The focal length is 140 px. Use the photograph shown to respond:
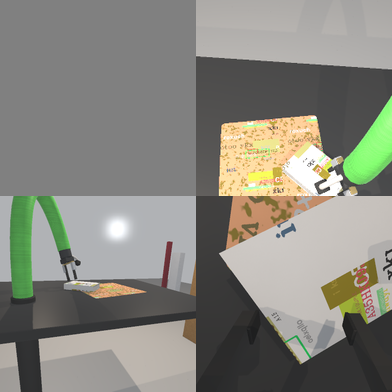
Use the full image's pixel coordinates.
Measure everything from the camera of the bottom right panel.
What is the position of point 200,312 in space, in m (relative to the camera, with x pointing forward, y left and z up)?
(0.128, 0.080, -0.016)

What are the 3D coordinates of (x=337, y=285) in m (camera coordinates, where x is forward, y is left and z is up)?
(0.112, -0.036, 0.007)

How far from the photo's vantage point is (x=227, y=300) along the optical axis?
0.129 meters

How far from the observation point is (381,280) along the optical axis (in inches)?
4.73

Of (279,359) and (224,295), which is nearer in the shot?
(224,295)

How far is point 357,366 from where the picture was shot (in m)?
0.213

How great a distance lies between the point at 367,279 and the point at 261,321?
0.109 meters

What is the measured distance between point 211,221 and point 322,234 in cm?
8.0

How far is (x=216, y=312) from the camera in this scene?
0.131 m

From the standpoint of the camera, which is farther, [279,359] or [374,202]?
[279,359]

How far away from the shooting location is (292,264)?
0.320ft

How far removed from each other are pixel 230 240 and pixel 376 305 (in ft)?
0.460

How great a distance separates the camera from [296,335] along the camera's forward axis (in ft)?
0.399

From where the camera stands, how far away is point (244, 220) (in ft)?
0.356

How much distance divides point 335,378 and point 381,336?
0.095m

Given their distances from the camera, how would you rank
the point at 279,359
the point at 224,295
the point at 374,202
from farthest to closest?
the point at 279,359 → the point at 224,295 → the point at 374,202

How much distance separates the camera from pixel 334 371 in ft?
0.668
